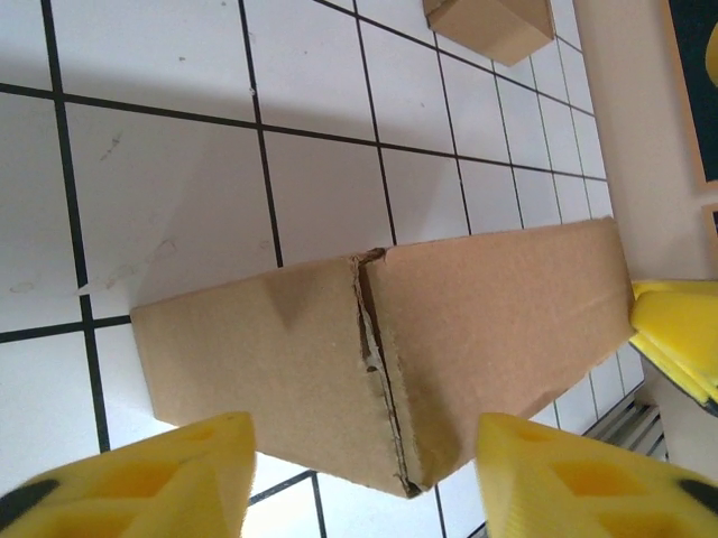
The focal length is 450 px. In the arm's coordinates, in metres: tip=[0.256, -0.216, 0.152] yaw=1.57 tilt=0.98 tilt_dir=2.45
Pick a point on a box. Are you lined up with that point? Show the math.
Box: at (381, 359)
Where the gripper would land if lowered vertically: (363, 432)
Offset right in the picture ≈ -0.001 m
Offset up in the picture ≈ 0.015 m
Picture right, in the arm's axes = (cos(yaw), sin(yaw)) = (cos(1.57), sin(1.57)) = (0.001, 1.000)
Picture up, in the arm's axes = (-sin(yaw), cos(yaw)) = (-1.000, 0.001)
Move = offset right × picture right + offset up × picture up = -0.001 × (0.001, 1.000) + 0.015 × (-1.000, 0.001) = (-0.015, -0.001) m
New position = tip + move = (0.256, -0.216) + (-0.015, -0.001) = (0.241, -0.217) m
Distance to move = √((-0.015)² + (-0.001)²) = 0.015 m
Lined up (within 0.02 m)? 0.015 < 0.02, so yes
